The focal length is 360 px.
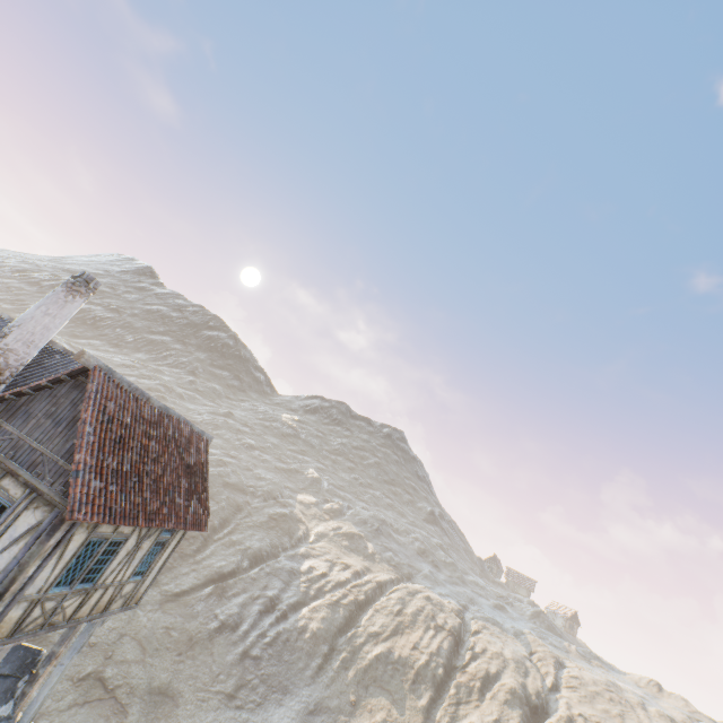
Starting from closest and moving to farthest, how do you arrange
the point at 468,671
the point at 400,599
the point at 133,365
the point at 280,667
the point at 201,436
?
1. the point at 201,436
2. the point at 280,667
3. the point at 468,671
4. the point at 400,599
5. the point at 133,365

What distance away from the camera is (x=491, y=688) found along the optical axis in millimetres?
31406

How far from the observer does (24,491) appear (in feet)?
27.8

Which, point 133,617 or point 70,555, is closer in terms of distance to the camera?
point 70,555

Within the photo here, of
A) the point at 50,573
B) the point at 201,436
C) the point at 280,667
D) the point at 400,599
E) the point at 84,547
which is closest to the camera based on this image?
the point at 50,573

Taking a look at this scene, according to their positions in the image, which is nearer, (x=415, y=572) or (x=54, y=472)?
(x=54, y=472)

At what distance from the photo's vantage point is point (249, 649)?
90.0 feet

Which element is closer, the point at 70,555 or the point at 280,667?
the point at 70,555

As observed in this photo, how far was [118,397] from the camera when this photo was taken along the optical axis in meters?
10.2

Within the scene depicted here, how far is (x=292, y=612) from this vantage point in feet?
107

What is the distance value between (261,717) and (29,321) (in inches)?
1093

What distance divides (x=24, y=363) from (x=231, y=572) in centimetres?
3106

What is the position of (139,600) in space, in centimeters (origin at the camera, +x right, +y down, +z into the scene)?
(-776, 835, 1263)

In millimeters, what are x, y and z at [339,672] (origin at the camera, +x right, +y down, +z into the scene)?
(-1745, 24658, 28641)

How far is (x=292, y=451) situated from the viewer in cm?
7812

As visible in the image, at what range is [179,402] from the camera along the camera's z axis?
71.6 metres

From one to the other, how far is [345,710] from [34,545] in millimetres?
28420

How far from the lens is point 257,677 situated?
25703 millimetres

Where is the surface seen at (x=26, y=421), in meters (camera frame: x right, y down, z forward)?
(-8.40, 1.52, 9.07)

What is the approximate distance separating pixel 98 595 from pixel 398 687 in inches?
1143

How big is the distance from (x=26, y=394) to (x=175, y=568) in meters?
29.1

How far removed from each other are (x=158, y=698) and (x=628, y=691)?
49338 millimetres

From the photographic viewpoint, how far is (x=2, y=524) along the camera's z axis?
8156 millimetres
